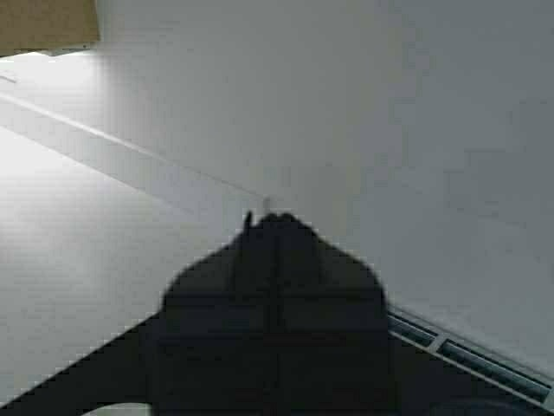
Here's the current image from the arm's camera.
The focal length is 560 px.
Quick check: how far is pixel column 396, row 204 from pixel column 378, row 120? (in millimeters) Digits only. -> 128
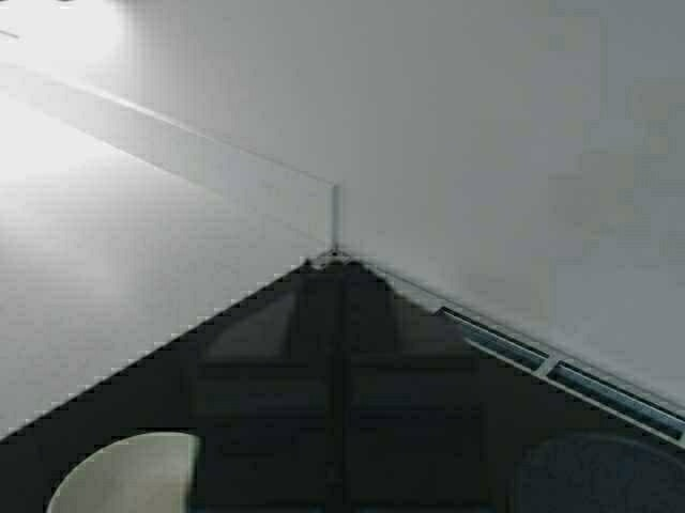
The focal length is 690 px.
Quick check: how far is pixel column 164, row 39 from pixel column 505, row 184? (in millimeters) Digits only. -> 669
